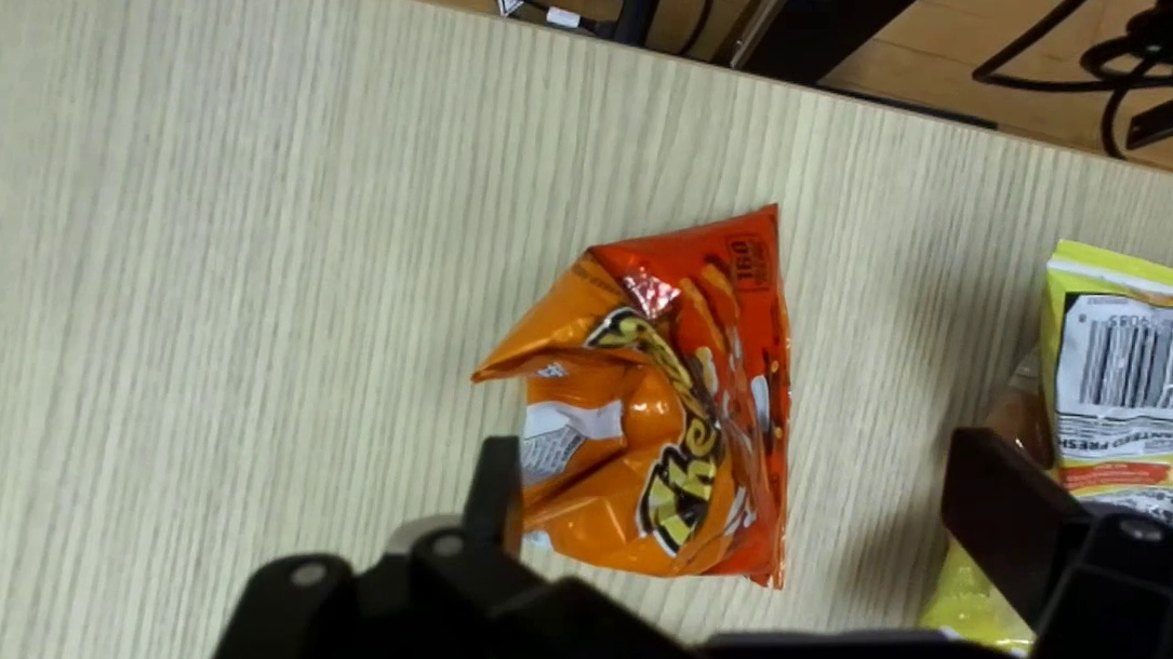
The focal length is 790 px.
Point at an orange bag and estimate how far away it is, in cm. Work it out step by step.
Location: (664, 415)
Endpoints: (626, 240), (637, 574)
Size in pixels = √((637 - 626)² + (574 - 240)²) = 334 px
Real size ≈ 8.7 cm
Distance = focal length × real size / size in pixels = 790 × 8.7 / 334 = 20.6 cm
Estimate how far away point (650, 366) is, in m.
0.199
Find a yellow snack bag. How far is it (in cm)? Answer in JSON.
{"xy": [1152, 372], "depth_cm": 20.2}
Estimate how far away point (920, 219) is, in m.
0.253
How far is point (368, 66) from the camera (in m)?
0.240
